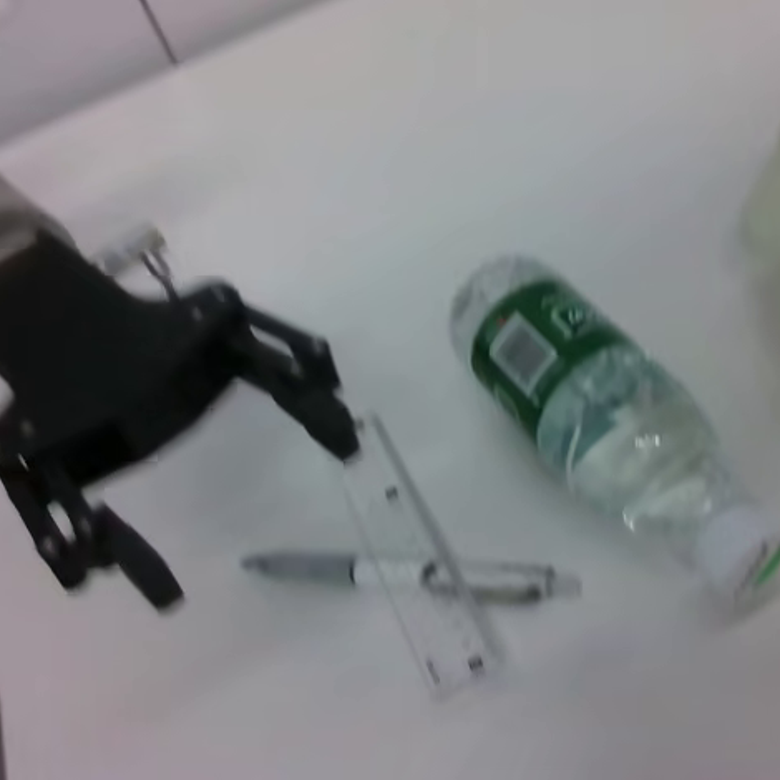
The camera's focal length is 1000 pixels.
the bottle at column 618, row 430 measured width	6 cm
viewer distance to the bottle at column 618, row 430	38 cm
